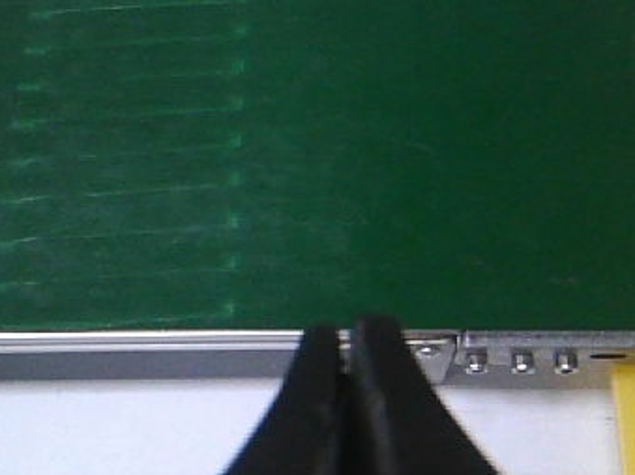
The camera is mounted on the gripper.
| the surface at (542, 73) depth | 325 millimetres. |
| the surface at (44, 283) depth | 308 millimetres. |
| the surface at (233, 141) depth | 321 millimetres. |
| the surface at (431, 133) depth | 320 millimetres. |
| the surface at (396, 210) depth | 311 millimetres. |
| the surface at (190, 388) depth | 365 millimetres. |
